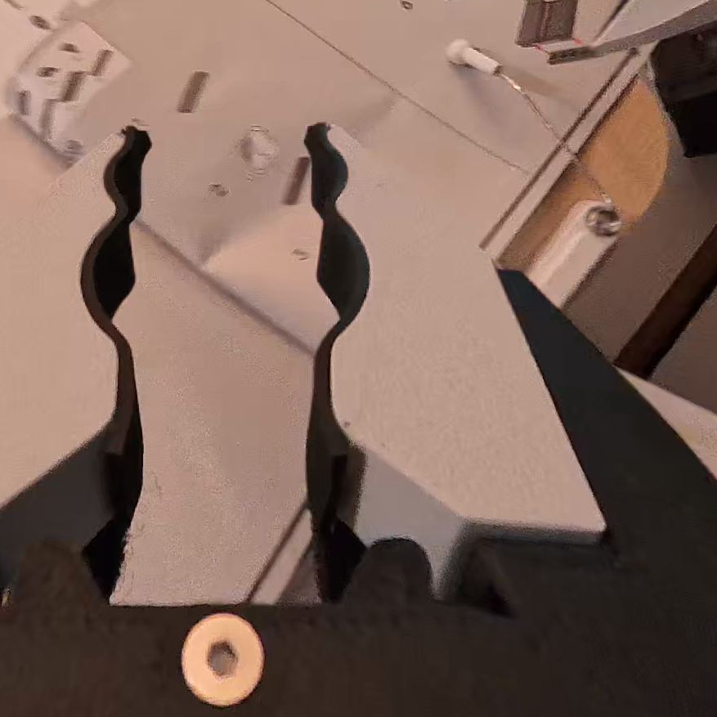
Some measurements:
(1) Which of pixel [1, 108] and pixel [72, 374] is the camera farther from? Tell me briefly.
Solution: Of the two, pixel [1, 108] and pixel [72, 374], the farther is pixel [1, 108].
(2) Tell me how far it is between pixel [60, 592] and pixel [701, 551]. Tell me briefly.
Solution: Between pixel [60, 592] and pixel [701, 551], the distance is 5.7 centimetres.
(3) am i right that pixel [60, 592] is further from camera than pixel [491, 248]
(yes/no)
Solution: no
